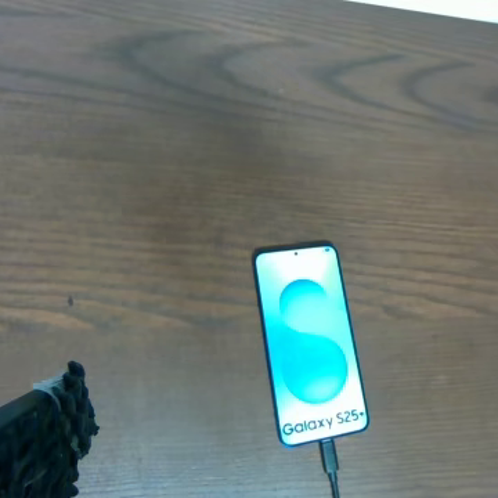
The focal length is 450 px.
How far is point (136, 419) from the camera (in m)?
0.332
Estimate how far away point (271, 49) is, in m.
0.451
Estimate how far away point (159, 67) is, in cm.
41.7
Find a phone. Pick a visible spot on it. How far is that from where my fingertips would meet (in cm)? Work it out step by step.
Where the fingertips would meet: at (298, 408), depth ~ 9.5 cm
Phone: at (318, 394), depth ~ 36.0 cm
Forward = object depth - fingertip depth = 36.0 - 9.5 = 26.5 cm
Right of the fingertips ~ 1.4 cm
Down from the fingertips ~ 8.3 cm
Total distance = sqrt(forward**2 + right**2 + down**2) = sqrt(26.5**2 + 1.4**2 + 8.3**2) = 27.8 cm
